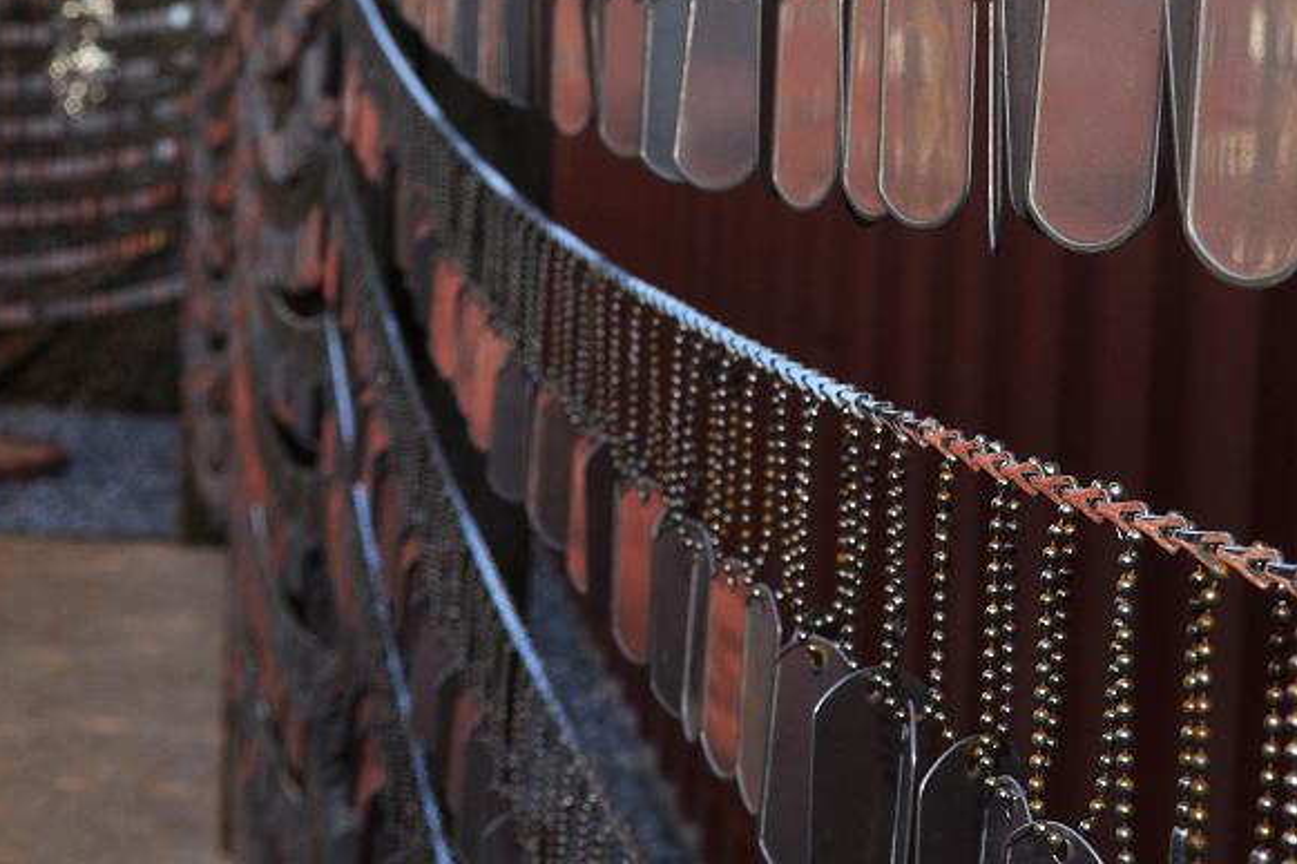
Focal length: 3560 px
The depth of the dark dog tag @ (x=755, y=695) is 70 cm.
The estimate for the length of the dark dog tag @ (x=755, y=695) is 4 cm.
